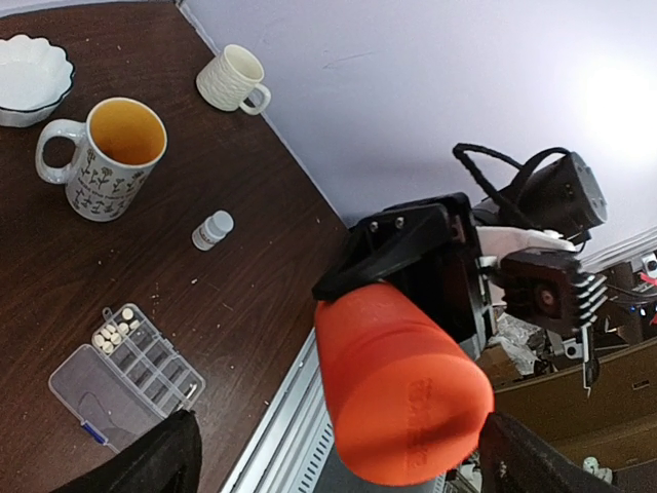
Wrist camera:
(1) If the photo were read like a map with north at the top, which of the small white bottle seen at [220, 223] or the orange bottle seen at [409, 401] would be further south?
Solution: The orange bottle.
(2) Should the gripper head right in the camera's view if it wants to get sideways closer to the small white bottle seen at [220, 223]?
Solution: No.
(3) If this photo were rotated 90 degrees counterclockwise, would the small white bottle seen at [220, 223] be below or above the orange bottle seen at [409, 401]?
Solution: Below.
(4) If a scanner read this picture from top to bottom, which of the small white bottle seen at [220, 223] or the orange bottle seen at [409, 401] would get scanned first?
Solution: The small white bottle.
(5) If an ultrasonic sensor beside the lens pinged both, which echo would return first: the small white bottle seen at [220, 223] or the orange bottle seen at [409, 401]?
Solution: The orange bottle.
